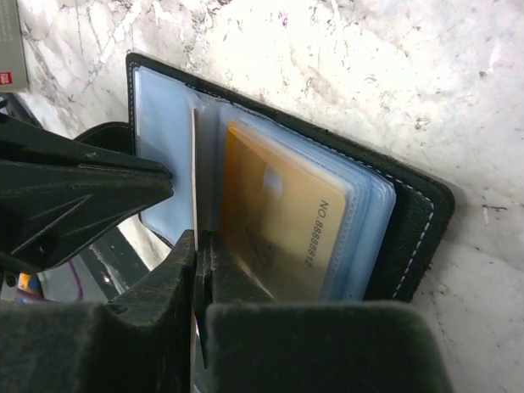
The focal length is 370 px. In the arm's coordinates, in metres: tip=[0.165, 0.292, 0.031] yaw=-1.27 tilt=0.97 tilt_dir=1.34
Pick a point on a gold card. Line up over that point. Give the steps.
Gold card: pixel (282, 202)
Where the gripper would land: (238, 221)
Offset right in the image: about 0.031 m
Offset up in the image: about 0.026 m
Image right, in the arm's axes = (cos(yaw), sin(yaw)) = (cos(-1.27), sin(-1.27)) = (0.296, -0.955)
Image up, in the arm's axes = (-sin(yaw), cos(yaw)) = (0.955, 0.296)
Move = offset right * image right + offset up * image up = 0.031 * (0.296, -0.955) + 0.026 * (0.955, 0.296) = (0.034, -0.022) m
New position = tip + move = (0.165, 0.292) + (0.034, -0.022) = (0.199, 0.270) m
Distance to move = sqrt(0.034^2 + (-0.022)^2) = 0.040 m
Lined up to begin with (within 0.02 m)? 0.040 >= 0.02, so no
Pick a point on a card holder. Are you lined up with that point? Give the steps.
Card holder: pixel (185, 110)
Where the gripper would land: (238, 221)
Offset right in the image: about -0.027 m
Offset up in the image: about 0.045 m
Image right, in the arm's axes = (cos(yaw), sin(yaw)) = (cos(-1.27), sin(-1.27)) = (0.296, -0.955)
Image up, in the arm's axes = (-sin(yaw), cos(yaw)) = (0.955, 0.296)
Move = offset right * image right + offset up * image up = -0.027 * (0.296, -0.955) + 0.045 * (0.955, 0.296) = (0.035, 0.039) m
New position = tip + move = (0.165, 0.292) + (0.035, 0.039) = (0.200, 0.331) m
Distance to move = sqrt(0.035^2 + 0.039^2) = 0.052 m
Lined up (within 0.02 m)? 0.052 >= 0.02, so no
